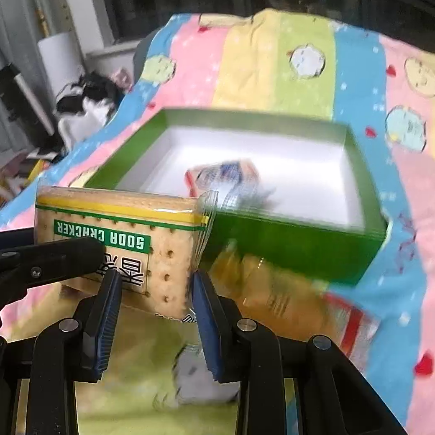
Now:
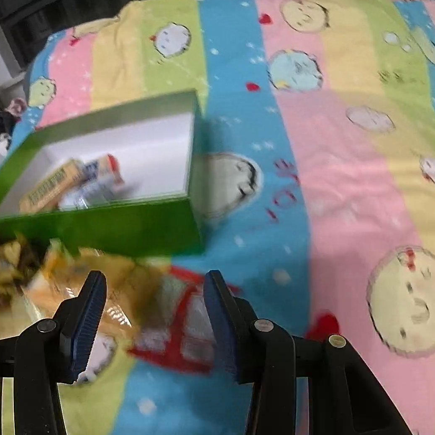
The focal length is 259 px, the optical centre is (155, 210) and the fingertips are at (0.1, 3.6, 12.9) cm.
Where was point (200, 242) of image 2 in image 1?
[360, 276]
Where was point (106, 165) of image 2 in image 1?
[248, 169]
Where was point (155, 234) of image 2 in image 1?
[323, 259]
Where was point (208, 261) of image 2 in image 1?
[356, 292]
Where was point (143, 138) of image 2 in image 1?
[285, 153]
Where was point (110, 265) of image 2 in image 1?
[297, 283]
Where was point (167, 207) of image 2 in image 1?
[355, 241]
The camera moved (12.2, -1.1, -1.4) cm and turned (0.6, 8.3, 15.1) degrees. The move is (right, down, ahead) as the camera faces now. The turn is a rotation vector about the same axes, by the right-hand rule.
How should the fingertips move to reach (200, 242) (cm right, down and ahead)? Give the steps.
Same point in image 1: (360, 276)
Lens distortion: too large to triangulate
Depth by eye ≈ 19.6 cm
Right of the camera = (x - centre x) · depth / focal length = (200 - 155) · 19.6 / 259 = 3.4 cm
Down from the camera = (y - centre y) · depth / focal length = (242 - 210) · 19.6 / 259 = 2.4 cm
Offset = (right, down, depth) - fingertips = (3.4, 2.4, 19.6) - (0.1, 3.6, 12.9) = (3.3, -1.2, 6.7) cm
Between the fingers? no
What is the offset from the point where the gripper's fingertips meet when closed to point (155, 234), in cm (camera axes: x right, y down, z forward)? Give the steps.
Same point in image 1: (323, 259)
Lens distortion: too large to triangulate
Depth by eye ≈ 19.5 cm
Right of the camera = (x - centre x) · depth / focal length = (155 - 155) · 19.5 / 259 = 0.0 cm
Down from the camera = (y - centre y) · depth / focal length = (234 - 210) · 19.5 / 259 = 1.8 cm
Offset = (right, down, depth) - fingertips = (0.0, 1.8, 19.5) - (0.1, 3.6, 12.9) = (-0.1, -1.8, 6.6) cm
Between the fingers? no
